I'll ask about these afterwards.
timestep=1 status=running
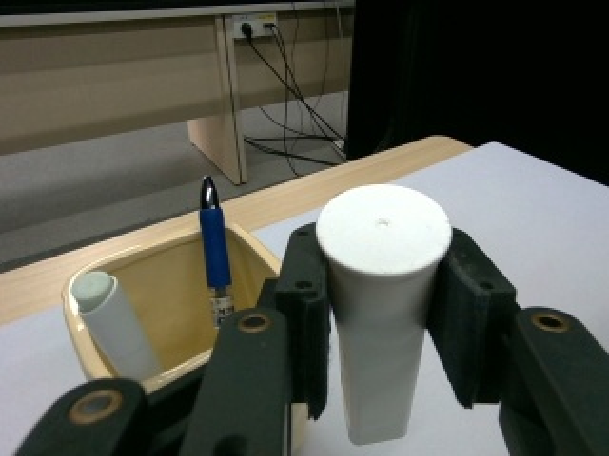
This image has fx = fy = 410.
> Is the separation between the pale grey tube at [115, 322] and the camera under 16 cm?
Yes
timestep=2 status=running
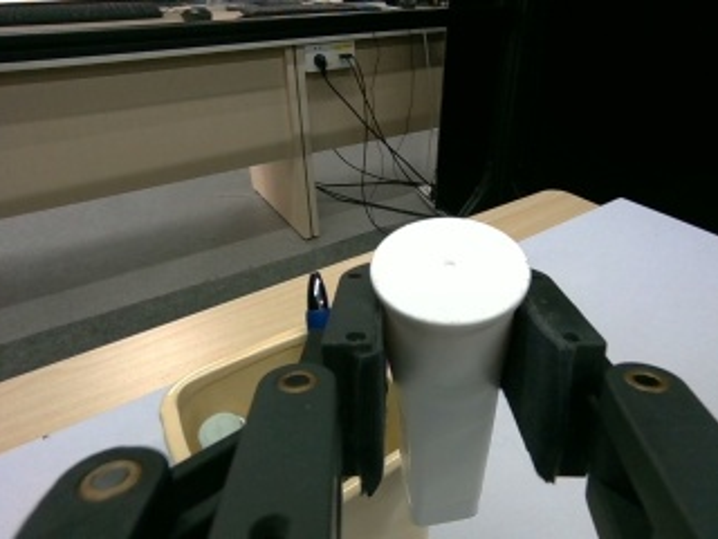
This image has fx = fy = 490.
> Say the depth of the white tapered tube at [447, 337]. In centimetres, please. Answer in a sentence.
Seen from the camera, the white tapered tube at [447, 337] lies at a depth of 8.2 cm.
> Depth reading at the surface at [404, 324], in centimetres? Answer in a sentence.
The distance between the lens and the surface at [404, 324] is 8.4 cm.
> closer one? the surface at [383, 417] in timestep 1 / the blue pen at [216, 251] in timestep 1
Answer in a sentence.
Comparing the surface at [383, 417] in timestep 1 with the blue pen at [216, 251] in timestep 1, the nearer to the camera is the surface at [383, 417] in timestep 1.
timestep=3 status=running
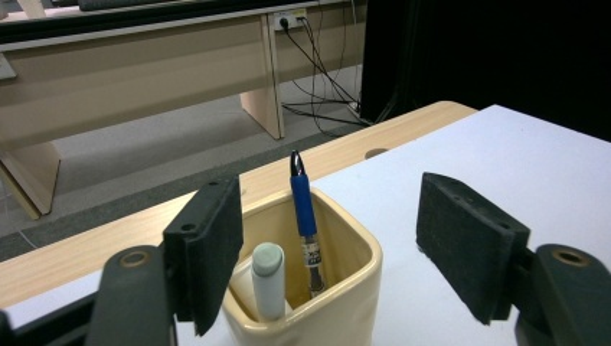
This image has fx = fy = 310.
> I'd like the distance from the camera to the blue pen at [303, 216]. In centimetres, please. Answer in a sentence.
Seen from the camera, the blue pen at [303, 216] lies at a depth of 19.4 cm.
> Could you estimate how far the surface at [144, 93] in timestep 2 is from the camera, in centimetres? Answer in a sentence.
The z-distance from the camera to the surface at [144, 93] in timestep 2 is 139.5 cm.
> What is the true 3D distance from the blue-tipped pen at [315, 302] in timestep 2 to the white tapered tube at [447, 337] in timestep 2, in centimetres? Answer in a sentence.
The Euclidean distance from the blue-tipped pen at [315, 302] in timestep 2 to the white tapered tube at [447, 337] in timestep 2 measures 12.9 cm.
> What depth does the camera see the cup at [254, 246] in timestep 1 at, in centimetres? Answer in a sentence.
The estimated depth of the cup at [254, 246] in timestep 1 from the camera is 19.9 cm.
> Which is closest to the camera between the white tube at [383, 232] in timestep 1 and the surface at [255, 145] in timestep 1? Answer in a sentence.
Between the white tube at [383, 232] in timestep 1 and the surface at [255, 145] in timestep 1, the one closer to the camera is the white tube at [383, 232] in timestep 1.
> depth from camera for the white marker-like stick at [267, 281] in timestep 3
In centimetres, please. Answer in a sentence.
Looking through the camera, the white marker-like stick at [267, 281] in timestep 3 is about 9.8 cm away.
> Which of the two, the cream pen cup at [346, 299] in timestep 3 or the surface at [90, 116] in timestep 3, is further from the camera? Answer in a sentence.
Checking the cream pen cup at [346, 299] in timestep 3 against the surface at [90, 116] in timestep 3, the farther from the camera turns out to be the surface at [90, 116] in timestep 3.
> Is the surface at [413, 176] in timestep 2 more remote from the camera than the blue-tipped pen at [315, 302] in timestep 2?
Yes
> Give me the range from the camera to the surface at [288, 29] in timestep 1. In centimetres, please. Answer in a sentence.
Looking through the camera, the surface at [288, 29] in timestep 1 is about 161.1 cm away.
